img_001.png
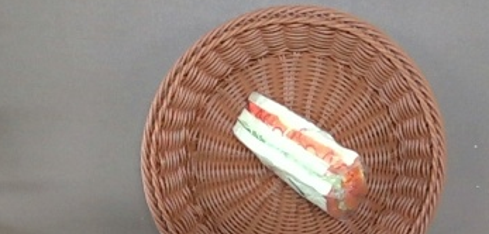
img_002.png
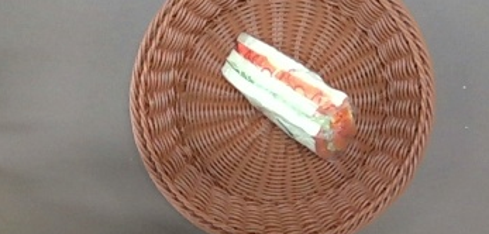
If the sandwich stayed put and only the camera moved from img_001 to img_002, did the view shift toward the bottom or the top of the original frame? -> The bottom
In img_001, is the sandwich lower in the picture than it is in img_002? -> Yes
